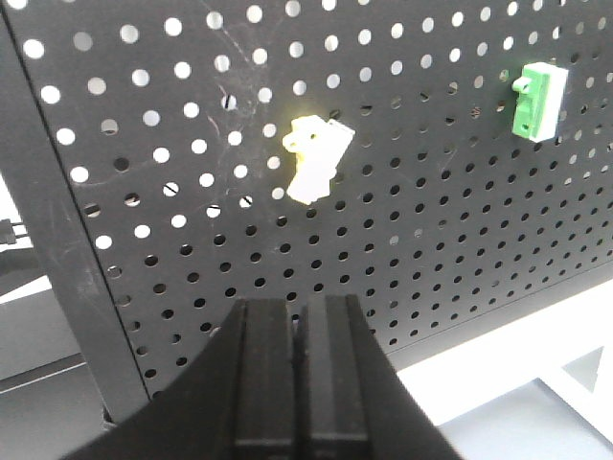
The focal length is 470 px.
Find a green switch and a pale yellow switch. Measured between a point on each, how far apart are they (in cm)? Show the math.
Green switch: pixel (538, 101), depth ≈ 23.8 cm
Pale yellow switch: pixel (314, 158), depth ≈ 20.5 cm
Offset in the image plane ≈ 11.7 cm
Depth offset = 23.8 − 20.5 = 3.3 cm
Distance = √(offset in the image plane² + depth offset²) = √(11.7² + 3.3²) = 12.2 cm
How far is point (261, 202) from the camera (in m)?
0.221
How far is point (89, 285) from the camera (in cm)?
20.5
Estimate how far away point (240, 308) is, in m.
0.103
